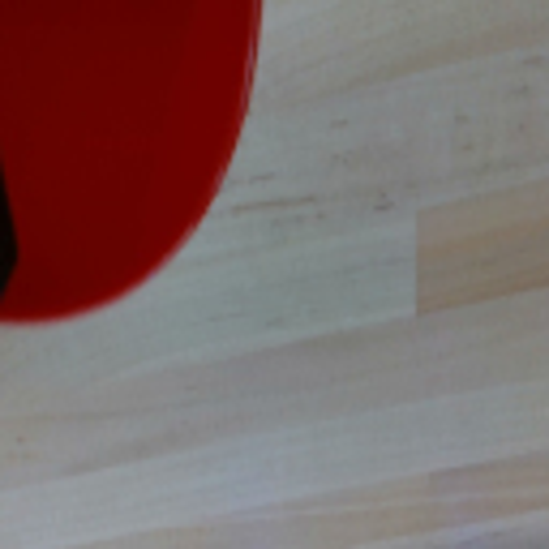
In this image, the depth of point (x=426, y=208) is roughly 163 mm.
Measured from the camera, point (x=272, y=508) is 220 mm away.
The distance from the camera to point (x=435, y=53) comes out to 143 mm.
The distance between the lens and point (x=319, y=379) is 191 mm.
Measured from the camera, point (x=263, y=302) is 176 mm away.
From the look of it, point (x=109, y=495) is 214 mm from the camera.
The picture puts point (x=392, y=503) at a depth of 222 mm.
